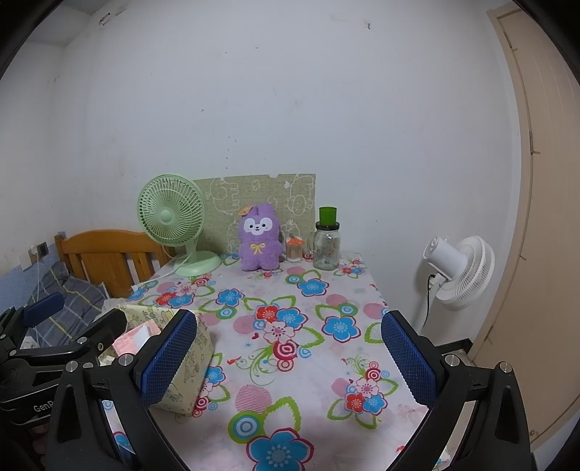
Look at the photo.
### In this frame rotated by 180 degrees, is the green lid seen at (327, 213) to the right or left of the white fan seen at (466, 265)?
right

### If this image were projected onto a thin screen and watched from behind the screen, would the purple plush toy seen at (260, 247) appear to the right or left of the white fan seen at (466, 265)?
right

